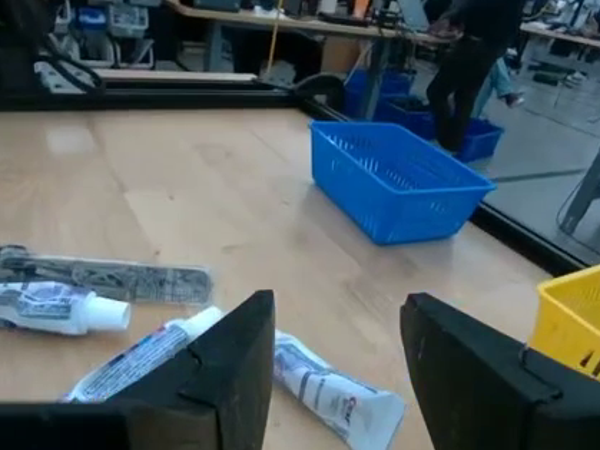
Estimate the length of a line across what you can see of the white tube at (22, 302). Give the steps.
True size ≈ 2.3 cm
Opposite edges: (19, 326), (26, 282)
Size in the image = √((26 − 19)² + (326 − 282)²) = 45 px
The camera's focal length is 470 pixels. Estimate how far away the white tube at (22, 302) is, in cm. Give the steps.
Distance from the camera = focal length × true size / size in the image = 470 × 2.3 / 45 = 24.0 cm
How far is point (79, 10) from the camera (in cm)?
167.3
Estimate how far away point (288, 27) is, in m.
2.111
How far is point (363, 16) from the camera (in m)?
2.572
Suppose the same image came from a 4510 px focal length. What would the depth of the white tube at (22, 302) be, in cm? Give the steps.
Distance from the camera = focal length × true size / size in the image = 4510 × 2.3 / 45 = 230.5 cm
